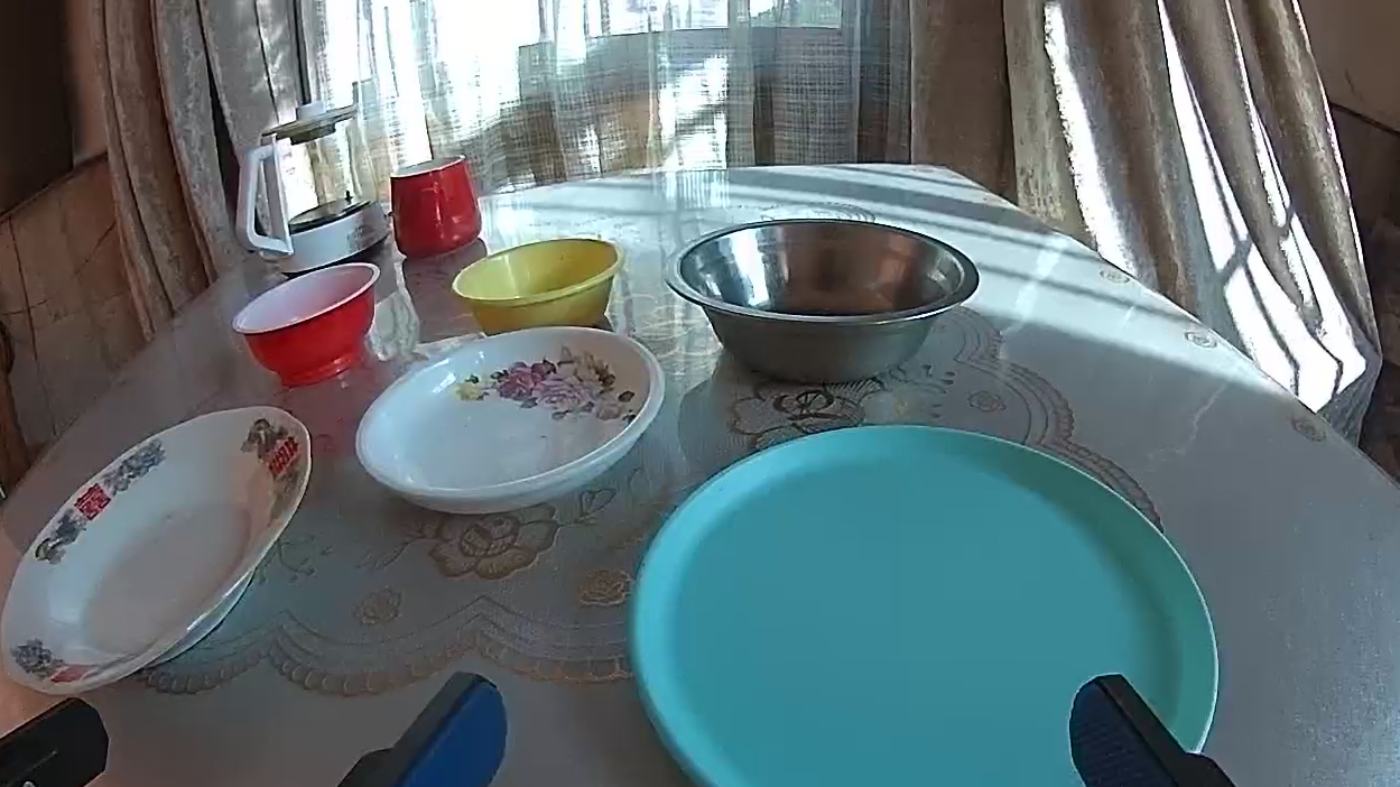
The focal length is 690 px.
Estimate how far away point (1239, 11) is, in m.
0.78
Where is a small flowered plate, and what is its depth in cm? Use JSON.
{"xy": [511, 419], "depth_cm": 33.4}
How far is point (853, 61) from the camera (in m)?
1.00
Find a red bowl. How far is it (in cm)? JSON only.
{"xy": [309, 324], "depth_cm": 35.0}
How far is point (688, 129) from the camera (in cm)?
102.6
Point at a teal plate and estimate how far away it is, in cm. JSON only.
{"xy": [920, 644], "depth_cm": 22.7}
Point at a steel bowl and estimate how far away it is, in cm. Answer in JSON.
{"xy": [825, 296], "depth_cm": 42.6}
